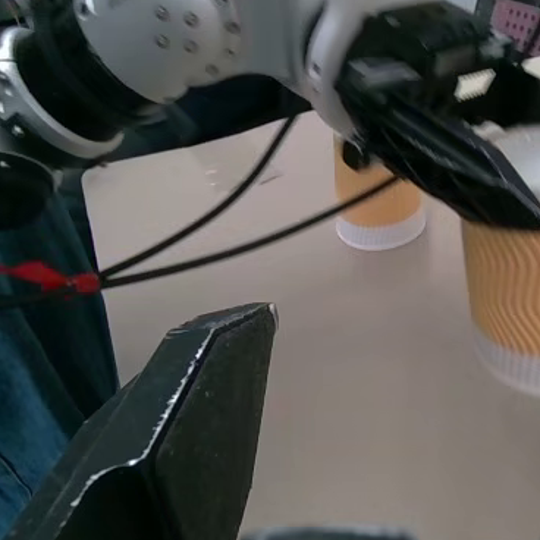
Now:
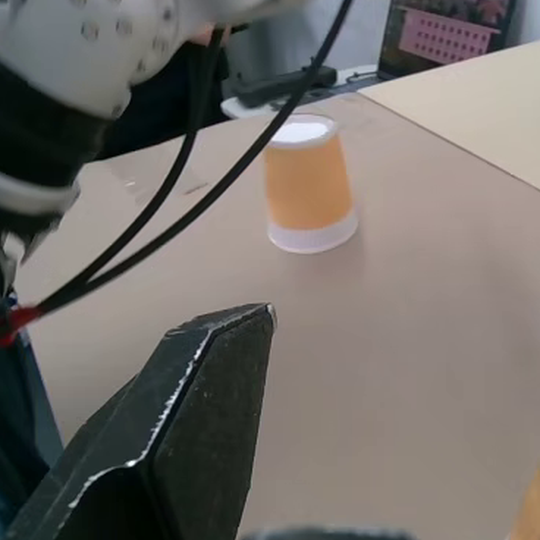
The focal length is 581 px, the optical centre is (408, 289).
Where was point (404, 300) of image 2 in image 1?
[465, 305]
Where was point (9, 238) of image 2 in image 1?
moved
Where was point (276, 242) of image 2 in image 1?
[343, 237]
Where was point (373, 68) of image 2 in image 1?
hidden
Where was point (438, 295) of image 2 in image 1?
hidden
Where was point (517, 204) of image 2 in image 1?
out of view
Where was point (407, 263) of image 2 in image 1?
hidden
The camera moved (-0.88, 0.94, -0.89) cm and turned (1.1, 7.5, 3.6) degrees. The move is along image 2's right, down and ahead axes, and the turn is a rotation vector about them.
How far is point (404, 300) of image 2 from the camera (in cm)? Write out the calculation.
In image 1: (465, 305)
Lens distortion: small
Corrected for the turn = (465, 305) rotated by (-1.1, -7.5, -3.6) degrees = (390, 315)
Shift in y = 315 - 300 = 15 px
Pixels from centre = 315 - 289 = 26 px
Depth = (focal length × move down - pixels from centre × move ahead) / shift = (581 × 0.94 - 26 × (-0.89)) / 15 = (546.14 - (-23.14)) / 15 = 569.28 / 15 = 38.0 cm
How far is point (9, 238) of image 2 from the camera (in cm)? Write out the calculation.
In image 1: it moved, so can't triangulate
Depth by eye ≈ 24.3 cm
